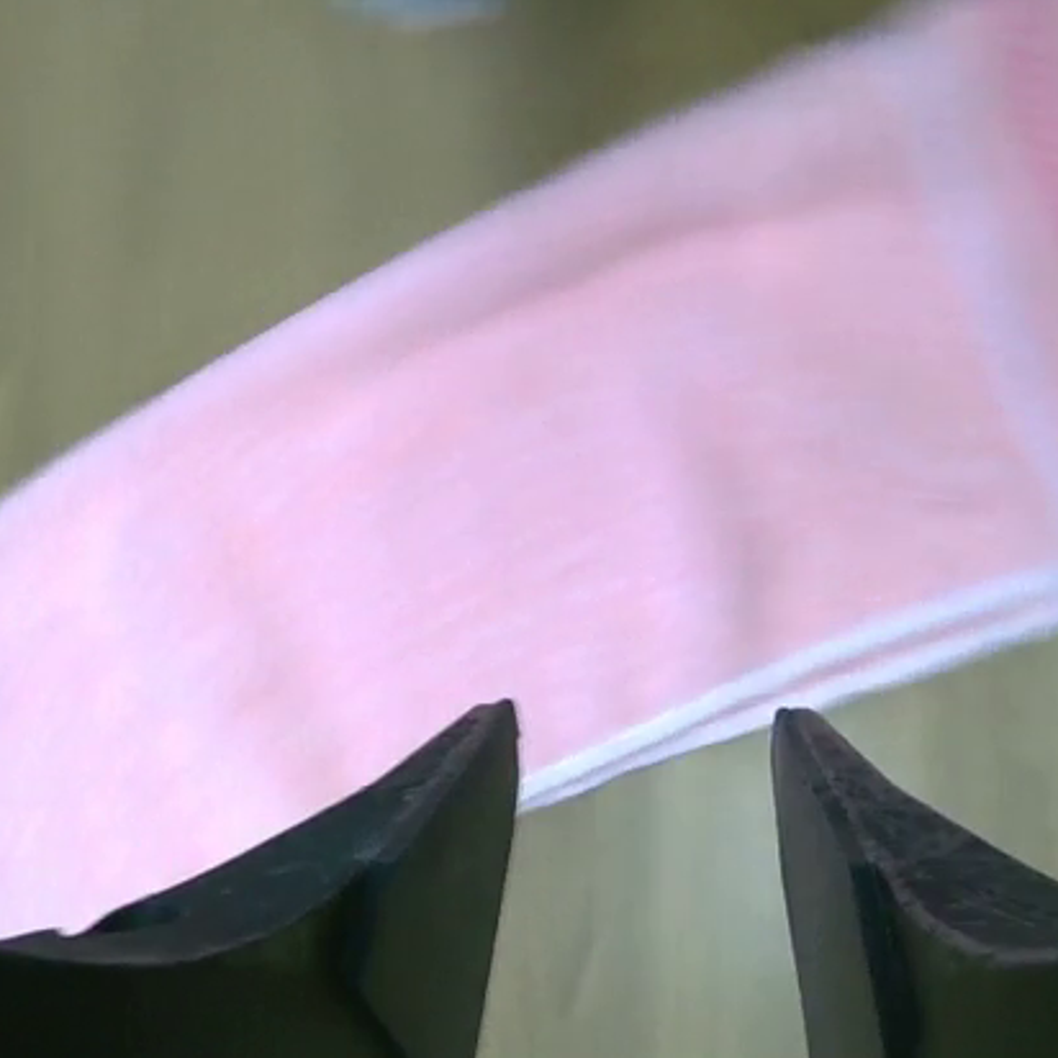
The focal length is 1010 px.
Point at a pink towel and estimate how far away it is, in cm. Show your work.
Location: (997, 329)
Endpoints: (515, 198), (690, 749)
Apparent span = √((690 - 515)² + (749 - 198)²) = 578 px
True span ≈ 17.1 cm
Distance from the camera = focal length · true span / apparent span = 1010 · 17.1 / 578 = 29.9 cm
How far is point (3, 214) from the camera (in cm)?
33.6
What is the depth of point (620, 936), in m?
0.317
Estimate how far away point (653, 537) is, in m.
0.292
